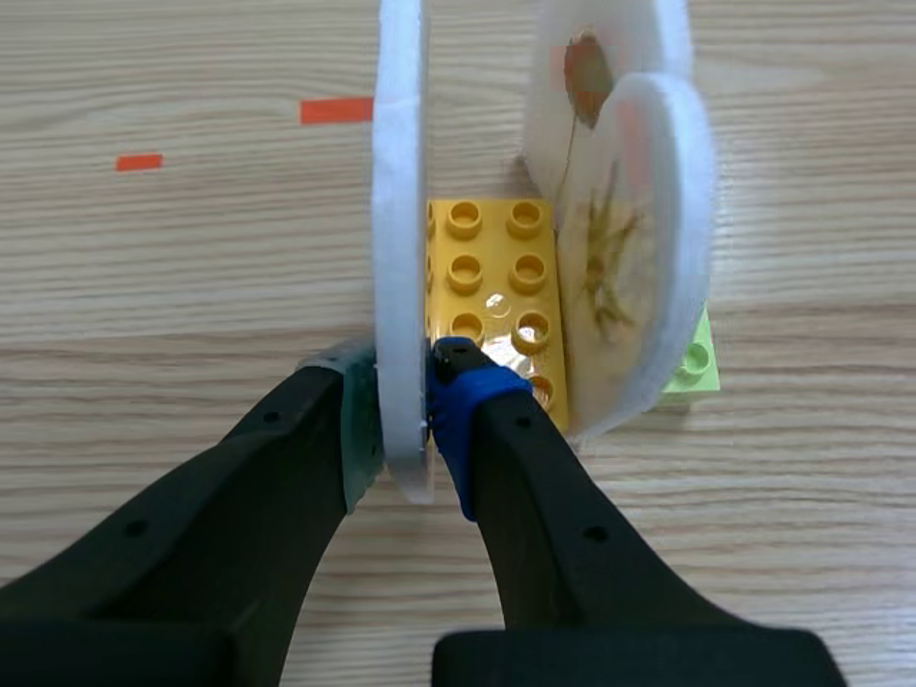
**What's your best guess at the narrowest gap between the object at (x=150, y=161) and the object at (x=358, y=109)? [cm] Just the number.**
4.7

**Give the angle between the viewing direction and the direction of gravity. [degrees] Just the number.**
17

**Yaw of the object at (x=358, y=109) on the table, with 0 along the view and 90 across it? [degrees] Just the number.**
86

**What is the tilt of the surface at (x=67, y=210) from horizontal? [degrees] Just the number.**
0

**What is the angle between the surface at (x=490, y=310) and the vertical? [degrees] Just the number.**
87

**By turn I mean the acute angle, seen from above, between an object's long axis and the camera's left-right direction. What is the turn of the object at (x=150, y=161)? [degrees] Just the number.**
3

